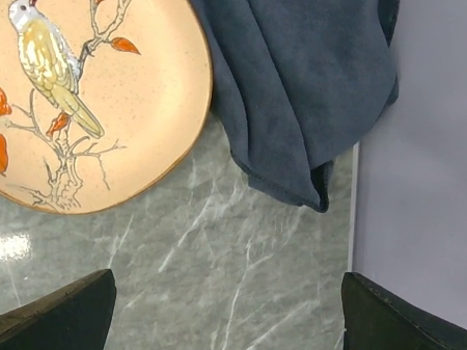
Operator: The blue cloth at [305, 73]: which way does the cream bird plate at [64, 90] have to move to get there, right or left?
[1] right [2] left
Robot: 1
Operator: If we drive the gripper forward 50 cm, do the fingertips go past the point where they'd be even with the cream bird plate at [64, 90]?
[1] Yes [2] No
Robot: 1
